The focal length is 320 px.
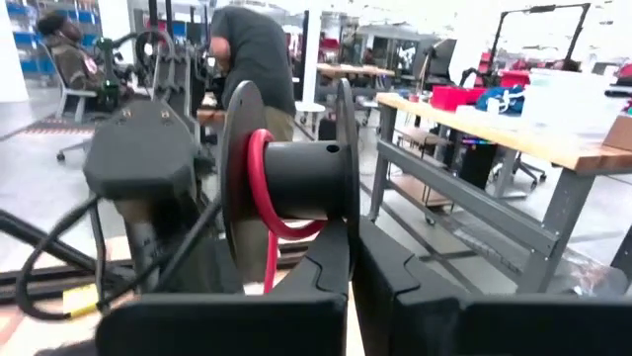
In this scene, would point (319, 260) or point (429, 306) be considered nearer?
point (429, 306)

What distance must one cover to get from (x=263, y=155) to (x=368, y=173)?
3.43 m

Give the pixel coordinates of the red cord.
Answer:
(259, 183)

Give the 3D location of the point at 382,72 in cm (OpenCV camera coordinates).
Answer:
(102.8, -156.1, 485.7)

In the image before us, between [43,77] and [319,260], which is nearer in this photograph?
[319,260]

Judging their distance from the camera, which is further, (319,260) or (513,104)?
(513,104)

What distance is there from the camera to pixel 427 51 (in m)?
3.65

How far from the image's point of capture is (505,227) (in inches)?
48.92

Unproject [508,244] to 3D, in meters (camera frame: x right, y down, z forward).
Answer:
(0.861, 0.311, 1.413)

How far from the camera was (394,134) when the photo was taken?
208.6 cm

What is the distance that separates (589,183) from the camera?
1007mm

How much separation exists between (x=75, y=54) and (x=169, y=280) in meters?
3.33

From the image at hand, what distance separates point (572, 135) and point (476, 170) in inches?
88.30

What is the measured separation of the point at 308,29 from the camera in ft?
10.67

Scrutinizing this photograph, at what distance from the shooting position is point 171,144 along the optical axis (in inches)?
8.19

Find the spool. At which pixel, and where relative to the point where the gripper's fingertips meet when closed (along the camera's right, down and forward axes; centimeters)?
(295, 178), offset (-1.8, -1.7, 1.4)

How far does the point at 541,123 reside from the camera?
1.11 meters

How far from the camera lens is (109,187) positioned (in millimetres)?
186

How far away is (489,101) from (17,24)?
19.359 ft
